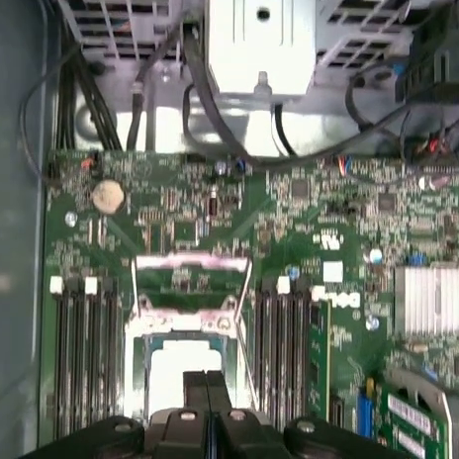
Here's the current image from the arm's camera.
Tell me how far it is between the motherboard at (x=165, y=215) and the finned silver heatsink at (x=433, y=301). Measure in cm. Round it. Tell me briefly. Just about 18 cm.
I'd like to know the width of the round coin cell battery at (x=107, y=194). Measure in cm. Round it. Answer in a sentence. My estimate is 2 cm.
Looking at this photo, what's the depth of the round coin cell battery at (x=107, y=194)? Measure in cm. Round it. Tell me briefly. Somewhere near 24 cm.
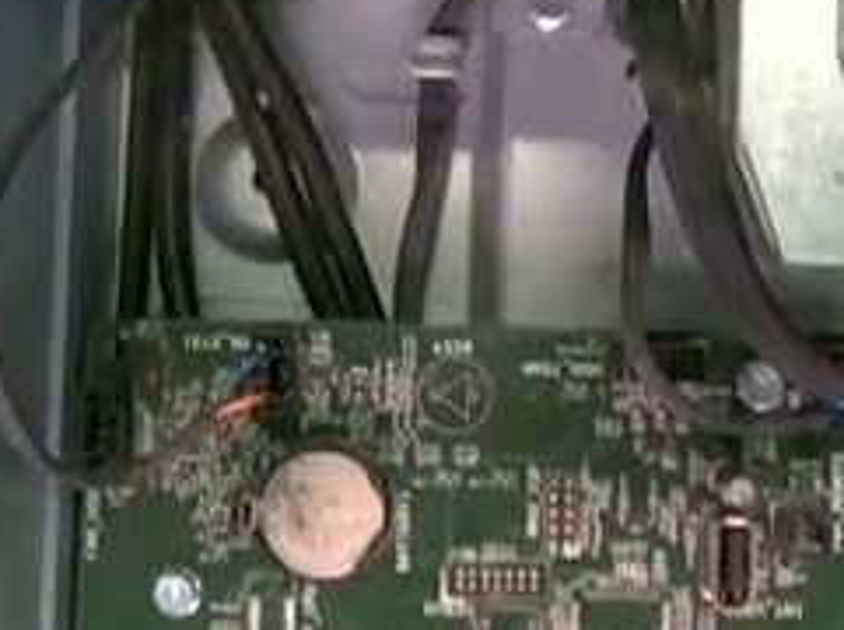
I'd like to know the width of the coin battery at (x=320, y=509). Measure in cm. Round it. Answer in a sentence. My estimate is 2 cm.
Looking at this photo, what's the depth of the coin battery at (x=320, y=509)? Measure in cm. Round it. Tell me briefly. Somewhere near 22 cm.
